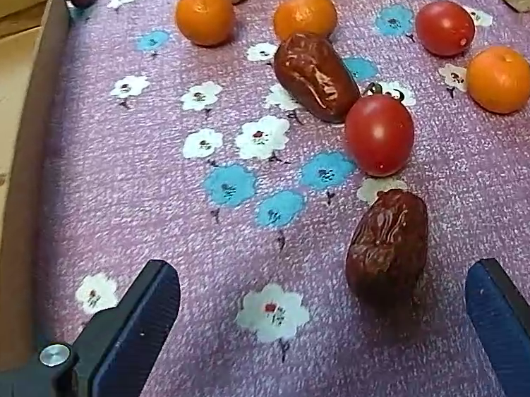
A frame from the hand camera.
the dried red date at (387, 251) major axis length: 1.7 in
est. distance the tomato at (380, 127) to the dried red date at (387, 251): 2.0 in
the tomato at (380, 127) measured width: 1.1 in
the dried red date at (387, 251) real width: 1.1 in
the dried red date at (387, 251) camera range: 5.5 in
